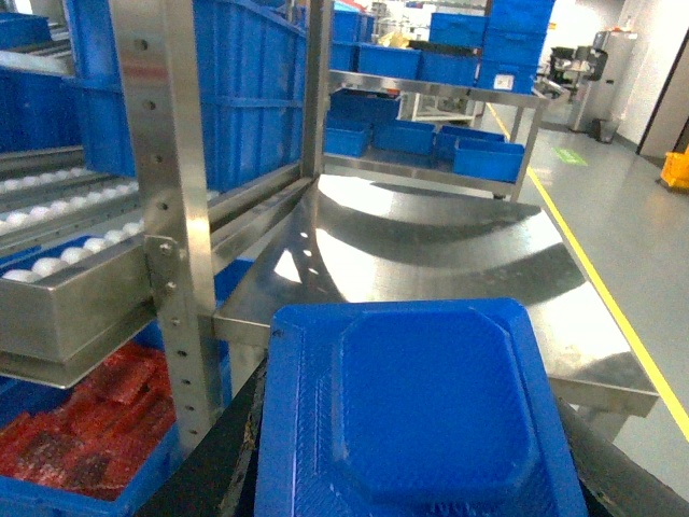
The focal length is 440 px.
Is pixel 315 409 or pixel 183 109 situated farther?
pixel 183 109

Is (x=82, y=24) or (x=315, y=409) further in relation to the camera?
(x=82, y=24)

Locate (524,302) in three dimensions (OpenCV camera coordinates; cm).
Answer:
(25.8, 5.0, 65.9)

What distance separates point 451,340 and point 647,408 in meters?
0.56

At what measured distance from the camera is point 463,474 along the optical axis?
6.1cm

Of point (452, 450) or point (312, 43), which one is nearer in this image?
point (452, 450)

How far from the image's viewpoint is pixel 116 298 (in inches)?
17.29

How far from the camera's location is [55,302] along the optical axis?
1.201 feet

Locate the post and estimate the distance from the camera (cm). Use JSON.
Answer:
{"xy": [173, 215], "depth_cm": 45.4}

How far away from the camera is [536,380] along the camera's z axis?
7.0 centimetres

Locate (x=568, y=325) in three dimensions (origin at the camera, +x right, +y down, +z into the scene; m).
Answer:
(0.302, 0.079, 0.611)

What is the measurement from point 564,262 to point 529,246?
0.252 ft

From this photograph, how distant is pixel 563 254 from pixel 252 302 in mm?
581

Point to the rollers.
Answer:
[48, 260]

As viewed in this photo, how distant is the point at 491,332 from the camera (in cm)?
7.3

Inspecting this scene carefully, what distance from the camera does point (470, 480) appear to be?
6.0cm

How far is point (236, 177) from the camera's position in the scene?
2.746ft

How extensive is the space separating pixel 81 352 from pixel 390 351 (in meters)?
0.43

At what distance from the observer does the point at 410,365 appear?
0.07 m
